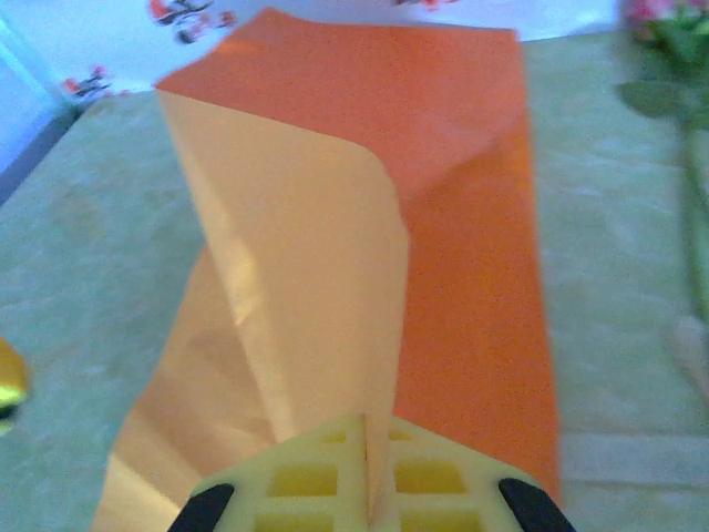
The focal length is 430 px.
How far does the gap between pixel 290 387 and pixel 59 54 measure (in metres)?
0.654

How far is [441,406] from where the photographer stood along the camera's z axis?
10.56 inches

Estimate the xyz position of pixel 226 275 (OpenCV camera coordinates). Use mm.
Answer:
(-115, 8, 378)

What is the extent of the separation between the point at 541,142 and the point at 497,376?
228 mm

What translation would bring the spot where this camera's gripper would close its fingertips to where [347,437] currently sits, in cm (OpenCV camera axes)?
(-0.4, -0.5, -1.3)

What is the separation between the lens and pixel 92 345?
1.237 feet

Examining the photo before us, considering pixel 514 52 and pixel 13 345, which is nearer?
pixel 13 345

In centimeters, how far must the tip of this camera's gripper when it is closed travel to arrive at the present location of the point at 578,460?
20.2

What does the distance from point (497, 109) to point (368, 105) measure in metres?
0.127

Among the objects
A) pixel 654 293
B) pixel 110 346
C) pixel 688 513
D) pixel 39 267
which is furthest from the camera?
pixel 39 267

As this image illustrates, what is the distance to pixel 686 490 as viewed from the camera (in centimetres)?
21.9

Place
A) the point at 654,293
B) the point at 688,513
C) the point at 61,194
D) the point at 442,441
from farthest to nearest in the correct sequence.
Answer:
the point at 61,194, the point at 654,293, the point at 688,513, the point at 442,441

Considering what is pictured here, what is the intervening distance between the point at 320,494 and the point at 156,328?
0.341 metres

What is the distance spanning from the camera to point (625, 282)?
0.291 m

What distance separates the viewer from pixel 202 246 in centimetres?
41.6

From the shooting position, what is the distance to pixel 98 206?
0.502 m

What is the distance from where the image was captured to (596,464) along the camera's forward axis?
9.22 inches

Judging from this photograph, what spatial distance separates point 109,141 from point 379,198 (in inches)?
17.44

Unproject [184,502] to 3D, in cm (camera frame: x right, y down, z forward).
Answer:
(-11.2, 15.3, 27.7)

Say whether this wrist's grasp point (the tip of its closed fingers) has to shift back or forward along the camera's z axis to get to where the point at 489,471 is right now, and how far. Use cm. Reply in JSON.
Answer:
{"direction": "back", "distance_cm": 2.6}

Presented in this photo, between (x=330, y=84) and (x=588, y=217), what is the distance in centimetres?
29.1

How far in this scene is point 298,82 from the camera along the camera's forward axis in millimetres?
474

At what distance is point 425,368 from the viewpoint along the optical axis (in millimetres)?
284

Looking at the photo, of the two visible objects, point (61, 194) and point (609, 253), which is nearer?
point (609, 253)

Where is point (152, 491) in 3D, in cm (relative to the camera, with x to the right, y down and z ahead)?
(-13.8, 15.1, 28.6)

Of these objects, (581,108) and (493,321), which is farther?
(581,108)

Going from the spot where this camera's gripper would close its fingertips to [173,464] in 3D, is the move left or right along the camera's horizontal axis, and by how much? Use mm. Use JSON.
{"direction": "left", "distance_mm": 129}
